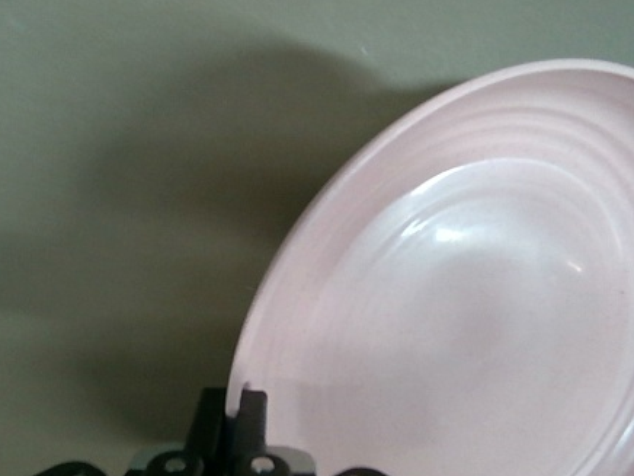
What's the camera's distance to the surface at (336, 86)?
I'd estimate 0.246 meters.

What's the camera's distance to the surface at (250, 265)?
I'd estimate 0.256 meters.

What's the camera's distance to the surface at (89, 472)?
I'd estimate 0.111 meters.

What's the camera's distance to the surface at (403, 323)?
I'd estimate 0.187 meters.

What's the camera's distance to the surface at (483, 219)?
I'd estimate 0.183 meters.

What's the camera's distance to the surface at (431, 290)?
I'd estimate 0.187 meters.

